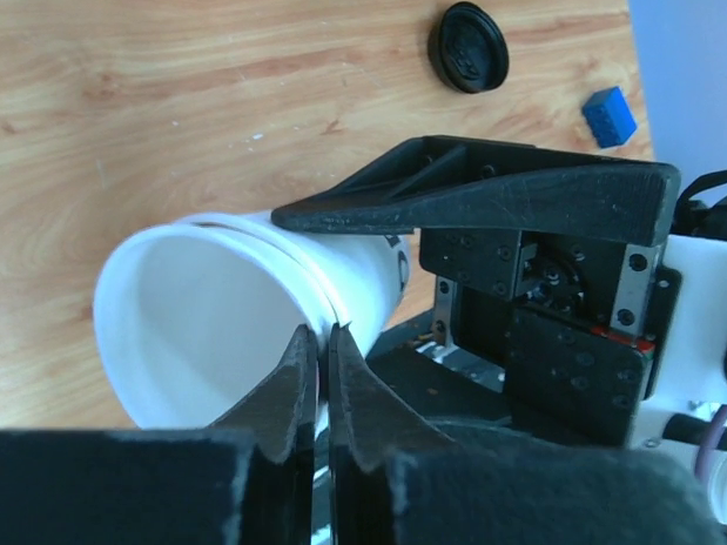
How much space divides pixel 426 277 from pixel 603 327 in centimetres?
35.3

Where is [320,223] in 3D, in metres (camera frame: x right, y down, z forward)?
(-0.015, -0.016, 0.169)

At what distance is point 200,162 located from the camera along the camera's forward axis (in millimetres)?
410

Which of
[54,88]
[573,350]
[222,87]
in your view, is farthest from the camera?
[222,87]

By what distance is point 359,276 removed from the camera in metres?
0.176

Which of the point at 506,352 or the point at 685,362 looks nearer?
the point at 685,362

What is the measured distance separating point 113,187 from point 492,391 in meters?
0.314

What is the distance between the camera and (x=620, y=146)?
672 millimetres

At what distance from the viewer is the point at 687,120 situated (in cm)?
75.6

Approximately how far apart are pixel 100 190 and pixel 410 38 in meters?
0.338

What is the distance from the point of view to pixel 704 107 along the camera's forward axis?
736 millimetres

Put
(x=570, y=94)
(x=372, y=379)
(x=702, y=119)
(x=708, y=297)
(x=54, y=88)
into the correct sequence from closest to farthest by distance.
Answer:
(x=372, y=379), (x=708, y=297), (x=54, y=88), (x=570, y=94), (x=702, y=119)

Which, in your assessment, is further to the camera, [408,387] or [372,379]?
[408,387]

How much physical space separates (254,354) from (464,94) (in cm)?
45.8

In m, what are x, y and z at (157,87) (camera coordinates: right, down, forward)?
(-0.163, -0.147, 0.391)

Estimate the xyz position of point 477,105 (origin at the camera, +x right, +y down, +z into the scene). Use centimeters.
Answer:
(12.5, -18.6, 57.2)

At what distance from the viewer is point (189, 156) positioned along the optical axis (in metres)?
0.406

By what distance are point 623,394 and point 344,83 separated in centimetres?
38.8

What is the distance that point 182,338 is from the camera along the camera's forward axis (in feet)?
0.600

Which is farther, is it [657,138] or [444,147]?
[657,138]

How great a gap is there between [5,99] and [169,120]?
11.3cm

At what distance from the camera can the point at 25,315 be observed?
1.136ft

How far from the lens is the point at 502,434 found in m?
0.194
